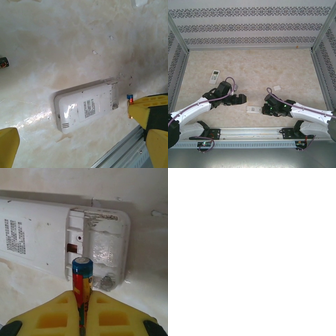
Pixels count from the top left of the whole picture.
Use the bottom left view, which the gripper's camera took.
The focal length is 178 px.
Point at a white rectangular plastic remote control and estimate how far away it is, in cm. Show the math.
Location: (25, 235)
Opposite edges: (49, 273), (57, 203)
Size in pixels = sqrt((57 - 49)^2 + (273 - 203)^2) = 70 px
Actual size: about 5.0 cm
Depth = focal length * actual size / size in pixels = 178 * 5.0 / 70 = 12.7 cm
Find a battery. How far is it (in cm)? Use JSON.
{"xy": [82, 275], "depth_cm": 8.2}
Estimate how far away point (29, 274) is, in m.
0.16
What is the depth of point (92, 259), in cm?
11.7
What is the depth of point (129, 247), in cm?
11.4
